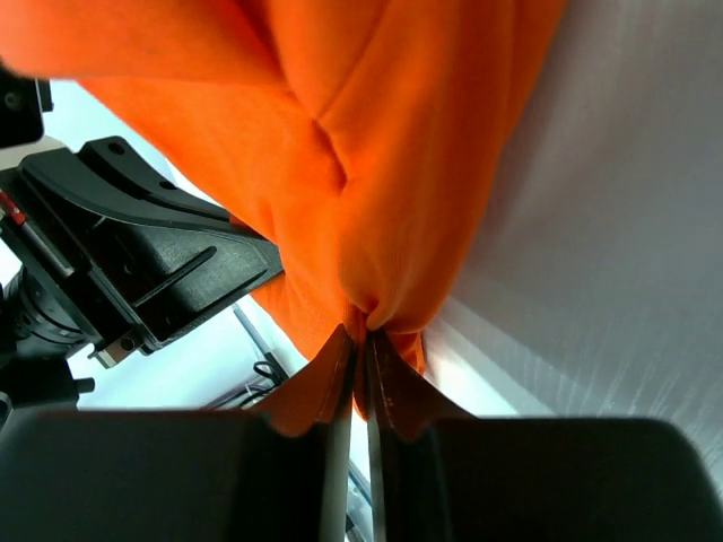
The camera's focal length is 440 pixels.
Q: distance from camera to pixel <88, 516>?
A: 2.9 centimeters
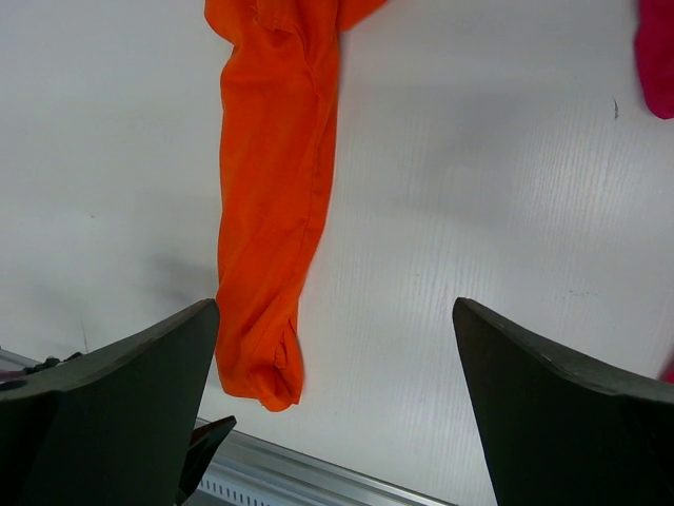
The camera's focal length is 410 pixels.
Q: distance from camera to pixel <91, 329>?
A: 58.5 centimeters
